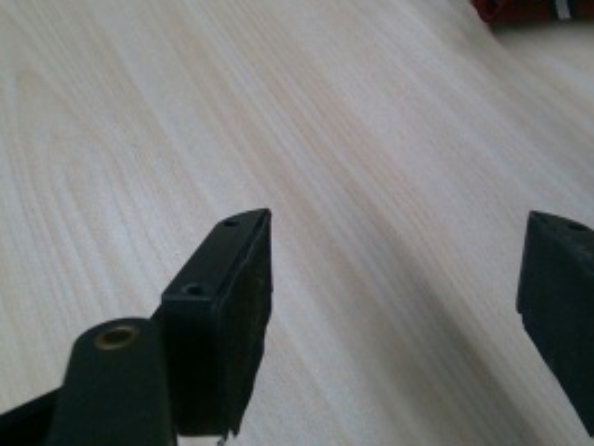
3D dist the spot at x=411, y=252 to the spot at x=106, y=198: 108 millimeters.
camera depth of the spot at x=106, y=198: 179 millimeters.
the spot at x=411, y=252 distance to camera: 147 millimeters.
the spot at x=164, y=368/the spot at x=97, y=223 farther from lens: The spot at x=97, y=223.
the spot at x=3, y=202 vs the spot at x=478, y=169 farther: The spot at x=3, y=202.
